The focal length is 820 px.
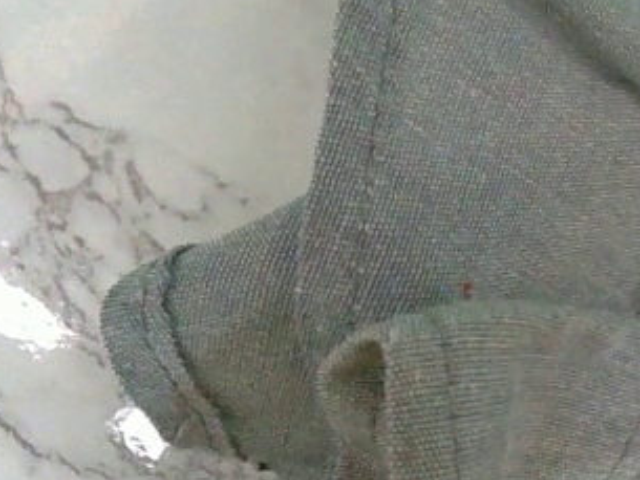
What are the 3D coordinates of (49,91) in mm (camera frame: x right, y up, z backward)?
(-41, 22, -136)

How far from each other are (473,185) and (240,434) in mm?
55

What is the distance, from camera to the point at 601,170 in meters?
0.112

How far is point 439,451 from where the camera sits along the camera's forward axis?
0.074 meters

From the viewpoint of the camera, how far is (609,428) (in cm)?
11.2

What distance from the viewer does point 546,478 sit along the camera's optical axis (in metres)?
0.114

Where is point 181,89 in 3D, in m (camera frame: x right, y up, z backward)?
(-0.021, 0.023, -0.136)

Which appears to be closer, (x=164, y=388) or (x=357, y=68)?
(x=357, y=68)

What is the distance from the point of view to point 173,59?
135 millimetres

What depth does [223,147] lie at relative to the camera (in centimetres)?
13.8

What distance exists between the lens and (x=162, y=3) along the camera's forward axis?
0.133m

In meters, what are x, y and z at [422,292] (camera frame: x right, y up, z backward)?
(0.014, -0.007, -0.109)

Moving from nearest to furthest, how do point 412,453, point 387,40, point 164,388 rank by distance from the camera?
point 412,453, point 387,40, point 164,388

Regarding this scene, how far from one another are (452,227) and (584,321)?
0.84 inches

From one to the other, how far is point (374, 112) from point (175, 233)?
49 mm

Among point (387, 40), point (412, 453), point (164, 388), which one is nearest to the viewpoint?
point (412, 453)

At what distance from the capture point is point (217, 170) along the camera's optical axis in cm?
13.8

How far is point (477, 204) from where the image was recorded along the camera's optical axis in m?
0.108

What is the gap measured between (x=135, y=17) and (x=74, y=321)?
0.164ft

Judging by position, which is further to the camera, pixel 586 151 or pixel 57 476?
pixel 57 476

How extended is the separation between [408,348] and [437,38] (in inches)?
1.71

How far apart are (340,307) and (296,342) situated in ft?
0.036

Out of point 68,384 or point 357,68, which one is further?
point 68,384
